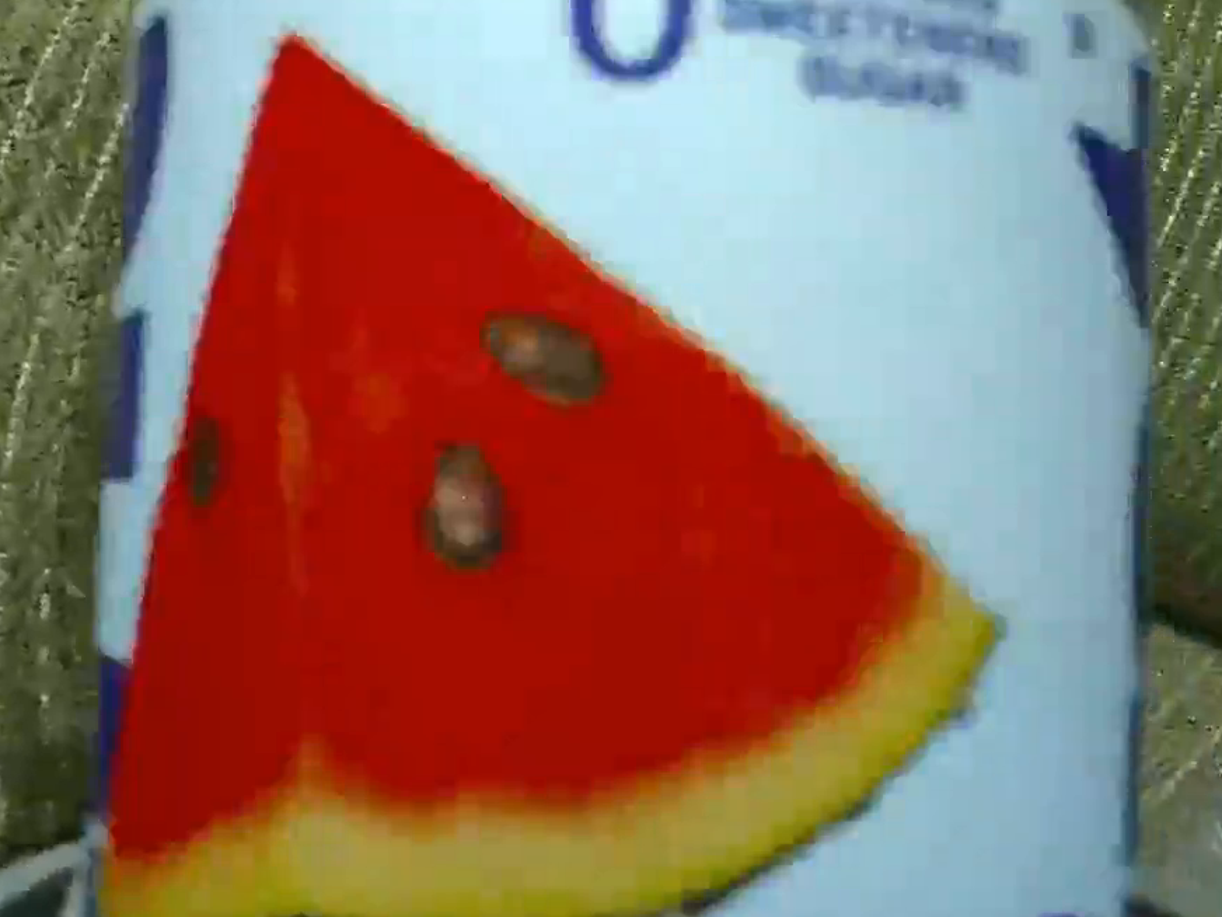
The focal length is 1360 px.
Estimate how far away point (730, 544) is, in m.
0.063
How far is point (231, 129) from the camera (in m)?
0.072
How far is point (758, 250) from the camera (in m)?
0.063
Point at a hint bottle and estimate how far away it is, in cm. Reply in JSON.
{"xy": [615, 649], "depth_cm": 6.2}
